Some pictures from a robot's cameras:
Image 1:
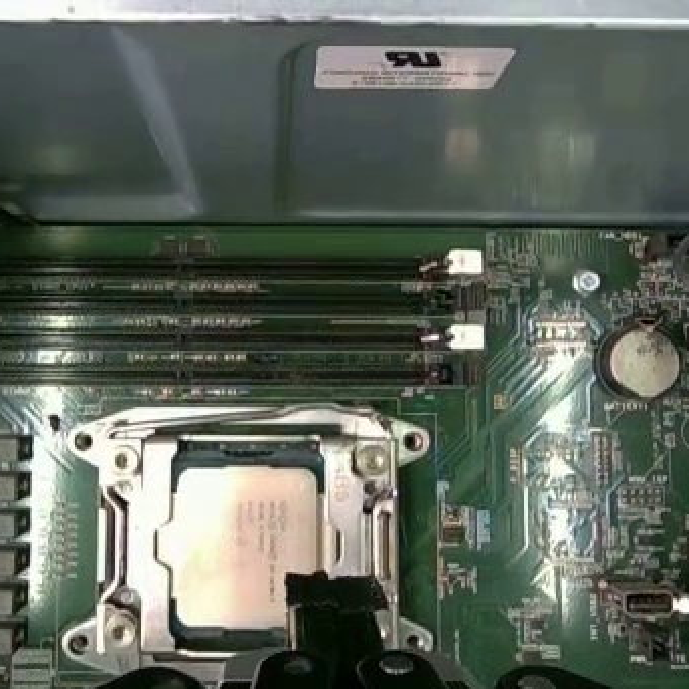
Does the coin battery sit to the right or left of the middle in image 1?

Right

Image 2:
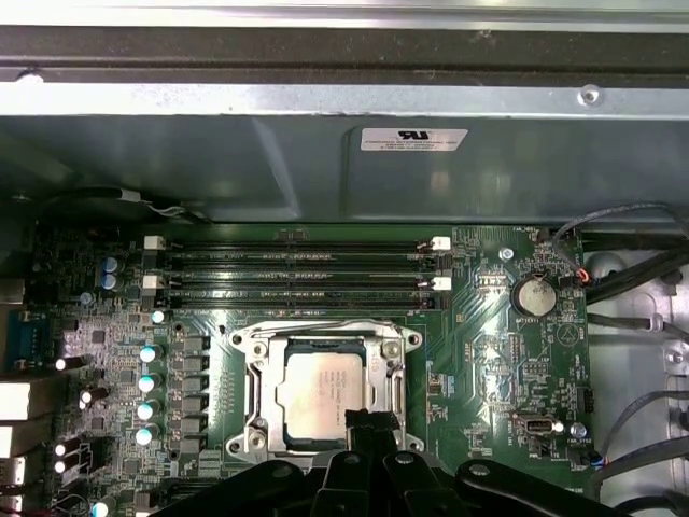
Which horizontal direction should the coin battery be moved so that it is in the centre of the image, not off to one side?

Left

